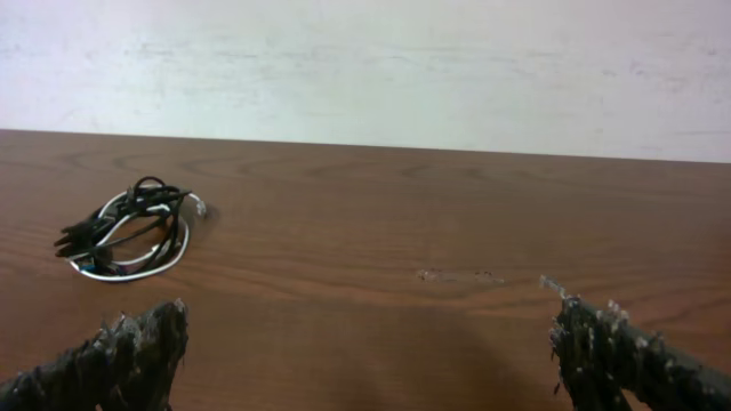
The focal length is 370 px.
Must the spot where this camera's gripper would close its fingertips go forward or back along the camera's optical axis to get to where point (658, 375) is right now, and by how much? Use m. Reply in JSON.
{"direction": "back", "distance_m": 0.030}

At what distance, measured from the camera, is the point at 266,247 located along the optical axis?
391 millimetres

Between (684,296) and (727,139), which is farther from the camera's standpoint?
(727,139)

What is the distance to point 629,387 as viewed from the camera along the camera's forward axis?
0.227ft

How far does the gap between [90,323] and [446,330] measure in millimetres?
293

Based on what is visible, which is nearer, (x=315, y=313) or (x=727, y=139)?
(x=315, y=313)

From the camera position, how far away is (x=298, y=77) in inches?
22.73

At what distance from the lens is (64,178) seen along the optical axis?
521 millimetres

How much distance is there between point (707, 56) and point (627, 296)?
405mm

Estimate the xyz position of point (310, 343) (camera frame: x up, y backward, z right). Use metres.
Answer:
(-0.109, -0.289, -0.041)

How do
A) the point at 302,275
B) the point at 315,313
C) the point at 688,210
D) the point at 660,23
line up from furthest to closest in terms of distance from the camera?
the point at 660,23, the point at 688,210, the point at 302,275, the point at 315,313

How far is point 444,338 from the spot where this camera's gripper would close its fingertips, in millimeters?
221

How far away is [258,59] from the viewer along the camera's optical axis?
57.1 cm

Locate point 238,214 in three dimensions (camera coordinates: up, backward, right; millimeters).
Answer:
(-12, -445, -149)

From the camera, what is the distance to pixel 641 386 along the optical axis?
67mm

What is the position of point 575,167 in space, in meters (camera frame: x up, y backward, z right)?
(0.055, -0.551, 0.318)

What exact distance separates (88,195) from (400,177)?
41.5 centimetres

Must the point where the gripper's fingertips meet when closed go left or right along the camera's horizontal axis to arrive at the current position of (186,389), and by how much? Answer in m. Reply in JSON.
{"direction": "left", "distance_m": 0.122}

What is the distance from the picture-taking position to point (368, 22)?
0.527 metres

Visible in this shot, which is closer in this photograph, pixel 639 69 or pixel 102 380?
pixel 102 380

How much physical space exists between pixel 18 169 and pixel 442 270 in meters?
0.628

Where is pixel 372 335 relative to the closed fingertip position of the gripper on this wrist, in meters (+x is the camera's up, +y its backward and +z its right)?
(-0.070, -0.200, 0.009)

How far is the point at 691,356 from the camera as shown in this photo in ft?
0.910

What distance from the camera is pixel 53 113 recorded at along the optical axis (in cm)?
65.8

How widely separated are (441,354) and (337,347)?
0.260 feet

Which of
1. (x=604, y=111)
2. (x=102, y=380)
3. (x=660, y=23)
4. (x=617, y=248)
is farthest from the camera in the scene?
(x=604, y=111)

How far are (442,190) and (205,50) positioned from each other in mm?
421
